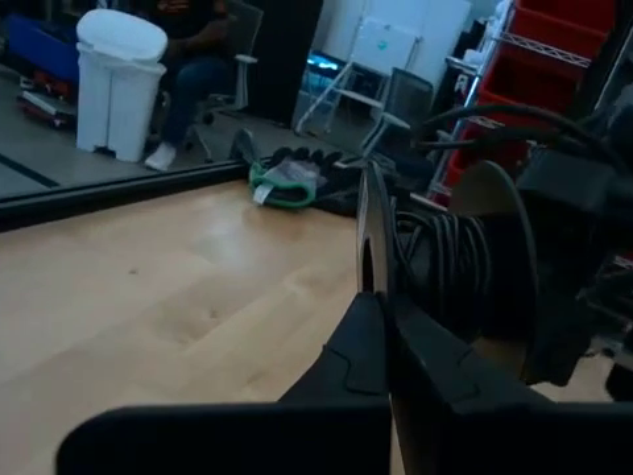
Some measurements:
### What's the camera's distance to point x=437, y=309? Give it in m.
Roughly 0.120 meters.

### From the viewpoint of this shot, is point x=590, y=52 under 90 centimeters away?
No.

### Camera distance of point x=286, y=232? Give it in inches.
18.5 inches or so.

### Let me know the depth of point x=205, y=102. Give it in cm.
287.4 centimeters.

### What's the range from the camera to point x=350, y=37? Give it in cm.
Point x=350, y=37 sits about 449.6 centimeters away.

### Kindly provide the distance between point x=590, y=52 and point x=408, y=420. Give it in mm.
1882 millimeters or so.

